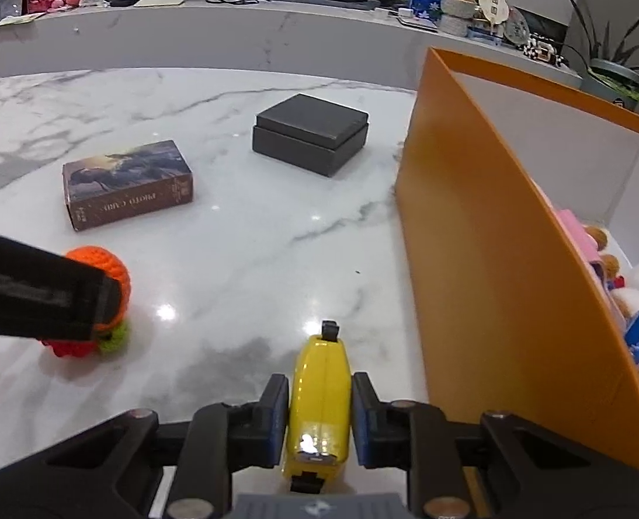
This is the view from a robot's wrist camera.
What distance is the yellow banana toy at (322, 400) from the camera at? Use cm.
Looking through the camera, the yellow banana toy at (322, 400) is about 12.2 cm away.

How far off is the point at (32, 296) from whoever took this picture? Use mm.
The point at (32, 296) is at a depth of 103 mm.

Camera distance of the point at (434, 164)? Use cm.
The point at (434, 164) appears at a camera distance of 23.2 cm.

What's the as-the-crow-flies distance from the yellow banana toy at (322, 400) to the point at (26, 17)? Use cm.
Between the yellow banana toy at (322, 400) and the point at (26, 17), the distance is 212.6 cm.

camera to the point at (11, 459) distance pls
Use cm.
From the viewpoint of this photo, the point at (11, 459) is 14.2 cm away.

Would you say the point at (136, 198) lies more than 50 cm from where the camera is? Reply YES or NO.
NO

